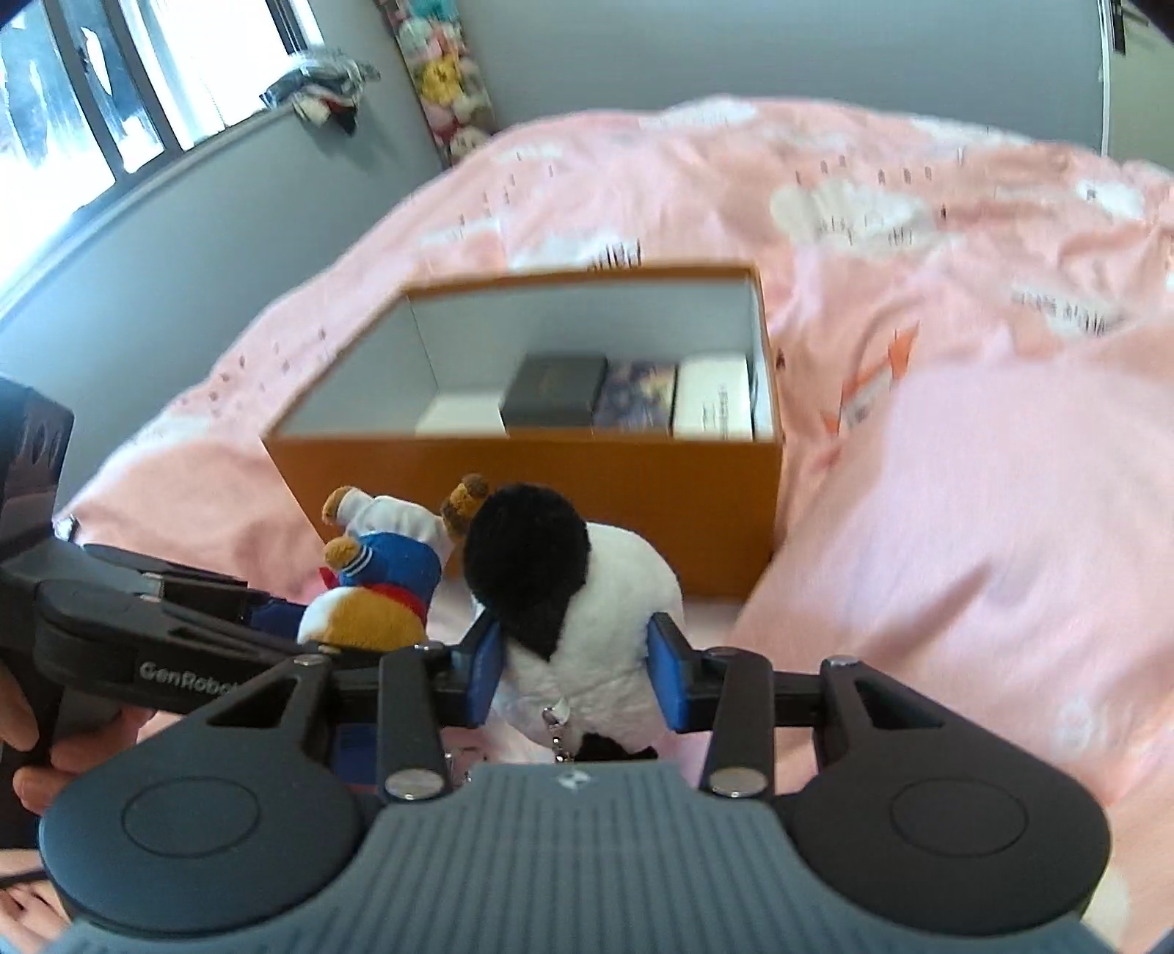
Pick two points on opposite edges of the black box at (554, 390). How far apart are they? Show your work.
Physical span ≈ 7.8 cm
Endpoints: (505, 393), (601, 388)
Apparent span = √((601 − 505)² + (393 − 388)²) = 96 px
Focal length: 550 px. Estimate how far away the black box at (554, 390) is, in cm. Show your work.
Distance = focal length × physical span ÷ apparent span = 550 × 7.8 ÷ 96 = 44.7 cm
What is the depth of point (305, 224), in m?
1.475
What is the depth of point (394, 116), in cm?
165.9
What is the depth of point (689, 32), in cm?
134.7
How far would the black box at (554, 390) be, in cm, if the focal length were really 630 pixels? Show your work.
Distance = focal length × physical span ÷ apparent span = 630 × 7.8 ÷ 96 = 51.2 cm
